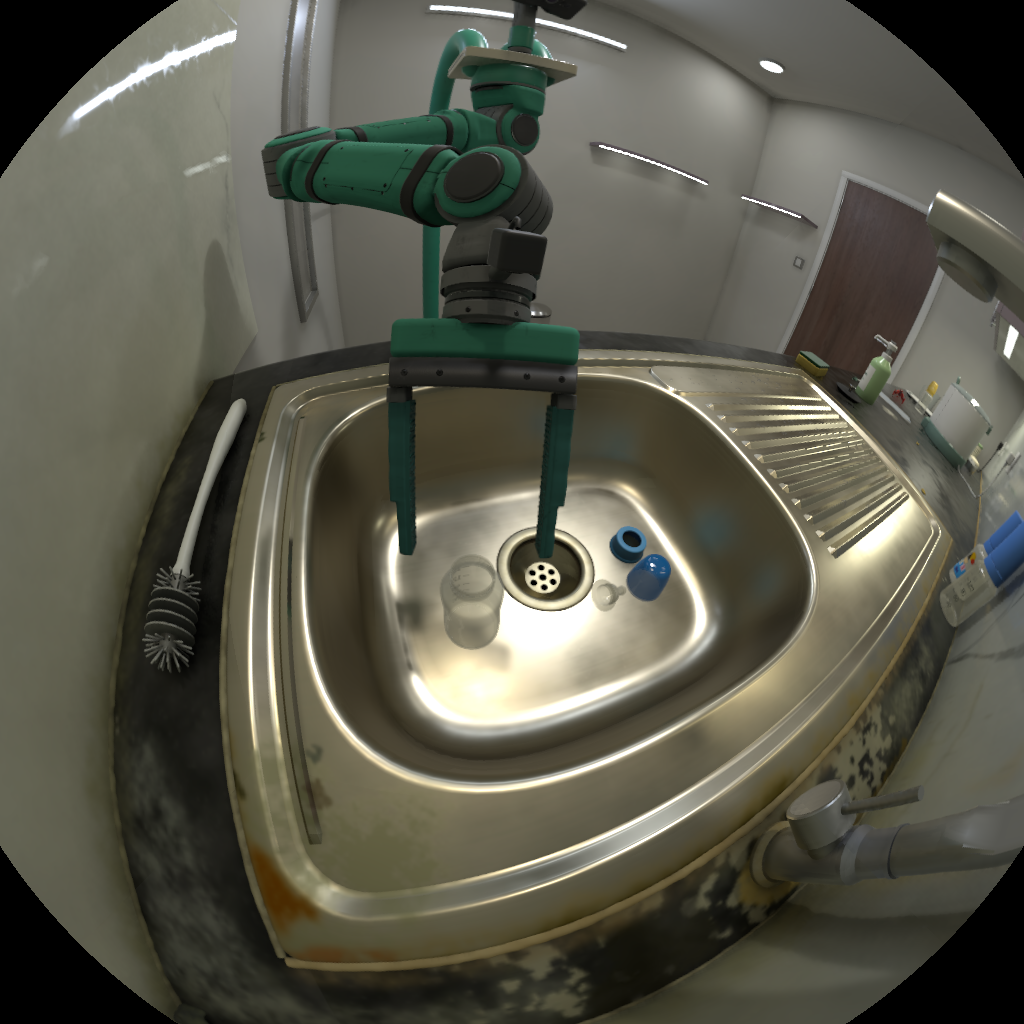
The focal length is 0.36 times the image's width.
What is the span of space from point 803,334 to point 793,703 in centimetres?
287.4

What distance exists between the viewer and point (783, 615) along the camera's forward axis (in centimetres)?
27.1

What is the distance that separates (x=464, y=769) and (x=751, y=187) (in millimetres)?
3600

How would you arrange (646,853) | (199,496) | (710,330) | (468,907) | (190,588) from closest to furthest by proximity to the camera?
(468,907) → (646,853) → (190,588) → (199,496) → (710,330)

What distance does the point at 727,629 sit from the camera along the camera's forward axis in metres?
0.359

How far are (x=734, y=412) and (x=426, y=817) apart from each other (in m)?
0.532

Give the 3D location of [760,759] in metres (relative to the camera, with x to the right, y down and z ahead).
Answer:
(0.152, 0.152, 0.153)

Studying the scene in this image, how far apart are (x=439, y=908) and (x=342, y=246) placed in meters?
2.347

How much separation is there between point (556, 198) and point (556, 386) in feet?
7.450

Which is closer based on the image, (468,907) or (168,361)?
(468,907)

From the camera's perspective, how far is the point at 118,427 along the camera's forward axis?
0.175 m

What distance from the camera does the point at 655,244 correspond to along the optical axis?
1.993 metres

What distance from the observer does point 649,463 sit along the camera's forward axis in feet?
1.616

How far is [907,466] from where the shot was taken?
1.466ft

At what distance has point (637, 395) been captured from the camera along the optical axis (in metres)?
0.444

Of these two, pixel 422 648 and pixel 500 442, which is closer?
pixel 422 648

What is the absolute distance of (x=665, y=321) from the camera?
255.5cm

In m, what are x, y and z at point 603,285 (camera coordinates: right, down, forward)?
(0.640, -1.585, 2.190)

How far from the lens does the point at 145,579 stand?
0.593ft

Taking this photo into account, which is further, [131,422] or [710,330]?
[710,330]

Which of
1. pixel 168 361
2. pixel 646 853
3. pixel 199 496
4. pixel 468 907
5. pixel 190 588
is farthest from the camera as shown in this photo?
pixel 168 361

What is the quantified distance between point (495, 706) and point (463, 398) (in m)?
0.323

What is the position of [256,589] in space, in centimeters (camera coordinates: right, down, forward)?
(-16.8, 5.1, 19.8)
